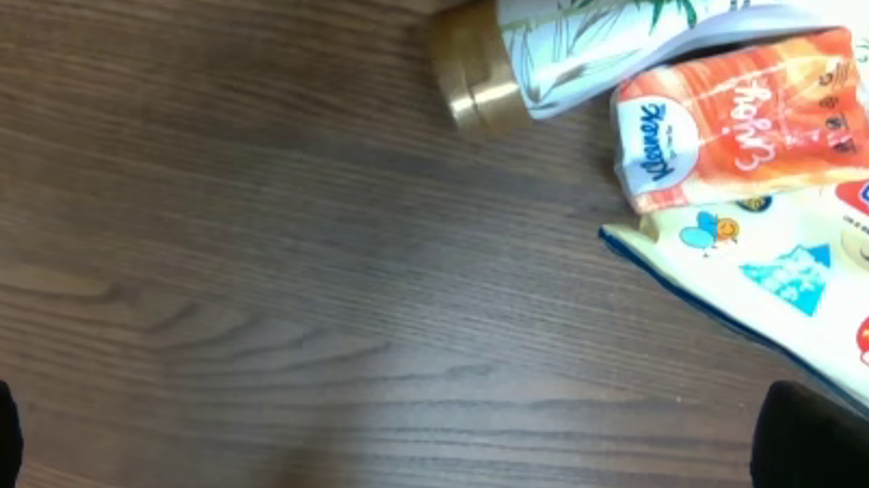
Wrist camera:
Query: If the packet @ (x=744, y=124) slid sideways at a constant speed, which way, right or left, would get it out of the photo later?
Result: Left.
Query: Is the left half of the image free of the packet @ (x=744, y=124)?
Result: Yes.
